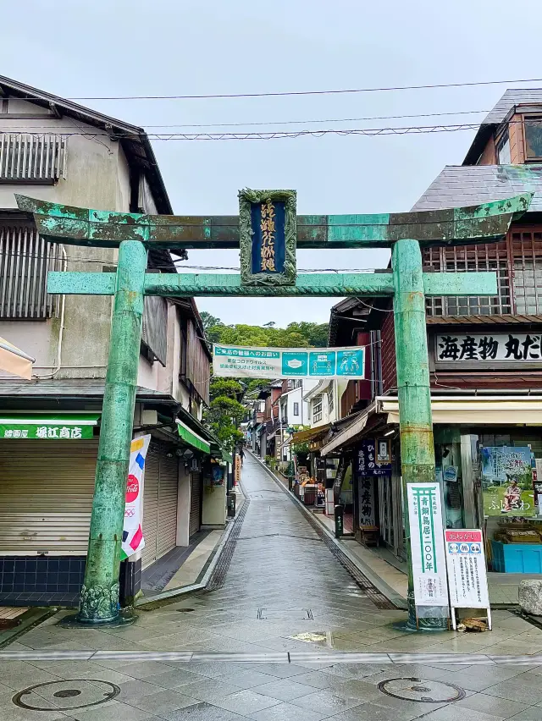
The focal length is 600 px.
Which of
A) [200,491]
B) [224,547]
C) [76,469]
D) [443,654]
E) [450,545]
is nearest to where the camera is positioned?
[443,654]

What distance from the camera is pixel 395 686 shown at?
22.5 ft

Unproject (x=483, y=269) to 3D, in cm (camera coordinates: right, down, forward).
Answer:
(491, -210, 1391)

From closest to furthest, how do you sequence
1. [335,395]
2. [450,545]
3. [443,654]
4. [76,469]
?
[443,654] < [450,545] < [76,469] < [335,395]

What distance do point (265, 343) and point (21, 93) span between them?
43.5 metres

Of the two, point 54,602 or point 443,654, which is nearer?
point 443,654

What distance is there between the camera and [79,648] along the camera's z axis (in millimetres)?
8359

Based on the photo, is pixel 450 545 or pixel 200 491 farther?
pixel 200 491

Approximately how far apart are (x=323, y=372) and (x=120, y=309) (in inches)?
182

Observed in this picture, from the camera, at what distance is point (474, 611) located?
9562 millimetres

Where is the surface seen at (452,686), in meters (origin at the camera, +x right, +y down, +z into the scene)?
(2.06, 3.71, 6.86)

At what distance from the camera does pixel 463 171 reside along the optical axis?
50.3ft

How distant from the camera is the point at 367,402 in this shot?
20375mm

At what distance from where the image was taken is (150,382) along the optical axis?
1523cm

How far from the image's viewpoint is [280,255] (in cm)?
1088

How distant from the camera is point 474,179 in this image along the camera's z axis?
15.1 m

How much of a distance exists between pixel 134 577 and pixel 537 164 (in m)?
13.5

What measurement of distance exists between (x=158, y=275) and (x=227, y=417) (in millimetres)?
24553

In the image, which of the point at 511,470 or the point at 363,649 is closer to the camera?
the point at 363,649

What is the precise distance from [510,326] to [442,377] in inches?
73.8

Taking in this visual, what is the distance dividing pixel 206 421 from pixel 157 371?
684 inches

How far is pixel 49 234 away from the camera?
10.7 m

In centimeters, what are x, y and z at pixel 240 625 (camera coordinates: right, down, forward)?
(-51, 435, 988)
